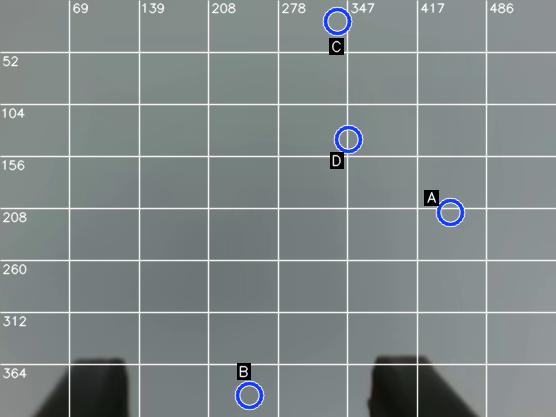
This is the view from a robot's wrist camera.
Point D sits 19.5 in from the camera.
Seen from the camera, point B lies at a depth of 16.3 in.
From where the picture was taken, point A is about 18.5 in away.
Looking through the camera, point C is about 21.4 in away.
